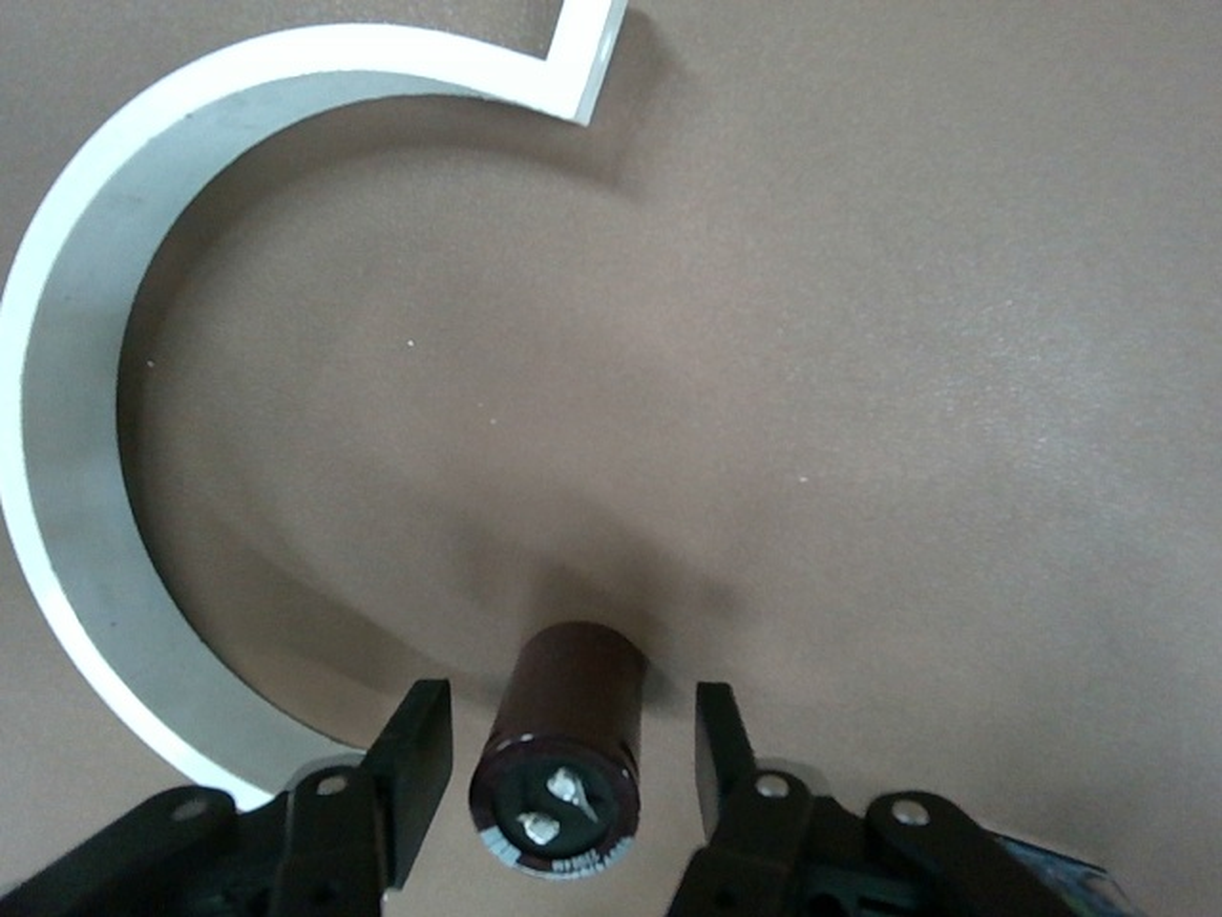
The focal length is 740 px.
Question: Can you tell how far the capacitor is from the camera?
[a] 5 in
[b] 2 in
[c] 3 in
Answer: a

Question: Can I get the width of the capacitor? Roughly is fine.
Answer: 1 in

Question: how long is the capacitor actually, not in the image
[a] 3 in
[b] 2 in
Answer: b

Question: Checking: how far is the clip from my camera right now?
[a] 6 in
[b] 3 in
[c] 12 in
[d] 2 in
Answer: a

